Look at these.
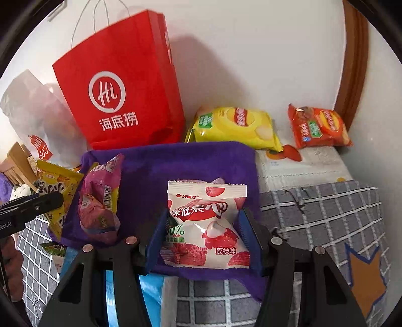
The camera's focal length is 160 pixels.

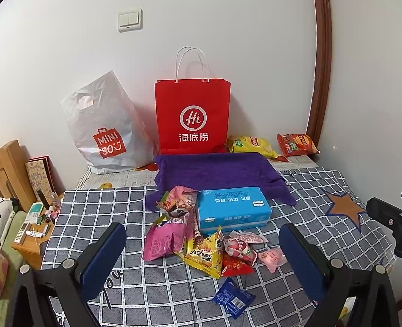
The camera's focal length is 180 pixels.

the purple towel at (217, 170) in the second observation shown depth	57.8 centimeters.
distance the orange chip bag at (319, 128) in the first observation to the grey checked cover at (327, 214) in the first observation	20.7 centimeters.
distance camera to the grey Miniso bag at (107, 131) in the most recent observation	48.9 centimeters.
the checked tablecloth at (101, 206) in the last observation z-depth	42.3 centimeters.
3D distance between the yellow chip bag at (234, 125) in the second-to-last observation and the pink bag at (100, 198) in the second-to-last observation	26.7 centimeters.
